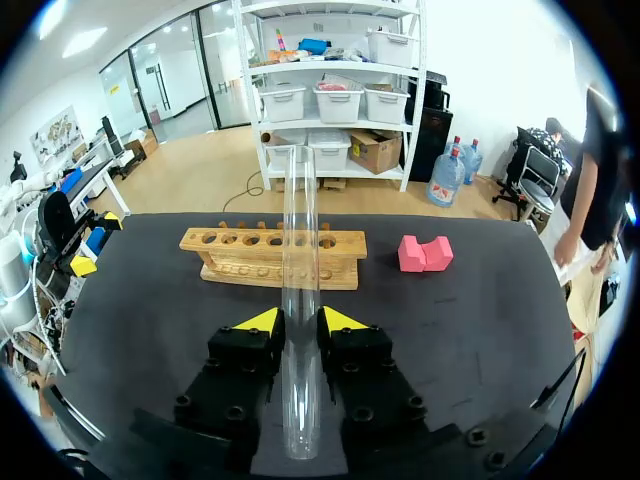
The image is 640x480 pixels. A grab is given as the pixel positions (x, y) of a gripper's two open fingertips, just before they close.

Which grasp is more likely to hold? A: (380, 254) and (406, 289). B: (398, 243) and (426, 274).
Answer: B

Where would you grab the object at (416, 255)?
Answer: [[420, 242], [426, 276]]

